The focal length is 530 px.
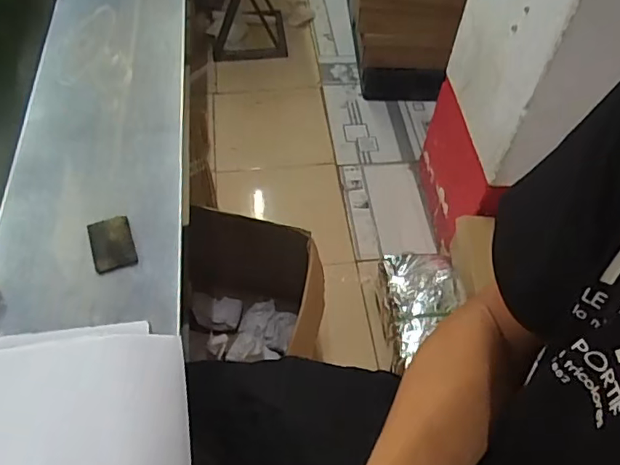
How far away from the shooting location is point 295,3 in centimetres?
241.4

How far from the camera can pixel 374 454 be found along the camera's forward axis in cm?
34.4

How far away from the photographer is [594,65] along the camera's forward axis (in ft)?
3.156

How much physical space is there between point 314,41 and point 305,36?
4.3 centimetres

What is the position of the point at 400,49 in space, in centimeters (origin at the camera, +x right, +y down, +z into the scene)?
(30.9, -63.0, 181.5)

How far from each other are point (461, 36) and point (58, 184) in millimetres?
1048

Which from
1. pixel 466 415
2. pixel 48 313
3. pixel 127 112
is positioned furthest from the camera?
pixel 127 112

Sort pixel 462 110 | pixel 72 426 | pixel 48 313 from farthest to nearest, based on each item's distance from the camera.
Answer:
pixel 462 110, pixel 48 313, pixel 72 426

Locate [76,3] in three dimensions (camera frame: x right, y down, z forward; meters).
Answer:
(-0.575, -0.564, 1.306)

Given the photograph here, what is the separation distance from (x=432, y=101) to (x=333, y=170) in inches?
19.31

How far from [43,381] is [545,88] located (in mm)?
967

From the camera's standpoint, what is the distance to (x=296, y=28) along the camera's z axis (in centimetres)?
225.0

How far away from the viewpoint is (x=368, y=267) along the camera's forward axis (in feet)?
5.191

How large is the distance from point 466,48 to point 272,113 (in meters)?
0.868

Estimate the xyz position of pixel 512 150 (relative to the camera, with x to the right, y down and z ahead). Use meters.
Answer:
(0.441, -0.180, 1.155)

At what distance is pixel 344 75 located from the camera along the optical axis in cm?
214.7

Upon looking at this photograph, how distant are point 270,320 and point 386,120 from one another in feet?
3.224

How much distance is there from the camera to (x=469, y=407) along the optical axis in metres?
0.357

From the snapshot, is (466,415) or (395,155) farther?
(395,155)

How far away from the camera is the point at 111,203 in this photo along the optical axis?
0.691 metres

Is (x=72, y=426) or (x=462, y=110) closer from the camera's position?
(x=72, y=426)

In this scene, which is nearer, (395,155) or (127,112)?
(127,112)

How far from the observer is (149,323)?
22.59 inches
